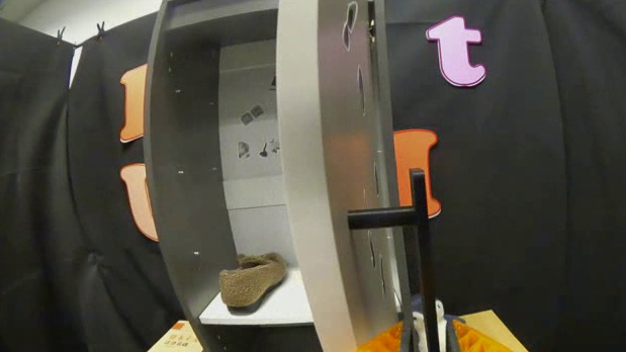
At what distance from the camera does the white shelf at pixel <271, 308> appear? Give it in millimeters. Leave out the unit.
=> 510
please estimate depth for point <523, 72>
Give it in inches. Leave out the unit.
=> 33.4
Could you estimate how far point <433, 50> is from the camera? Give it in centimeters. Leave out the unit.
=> 92.0
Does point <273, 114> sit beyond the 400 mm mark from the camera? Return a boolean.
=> true
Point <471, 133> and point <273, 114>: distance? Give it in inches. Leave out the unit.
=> 22.9
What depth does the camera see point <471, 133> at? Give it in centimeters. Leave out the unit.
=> 90.2
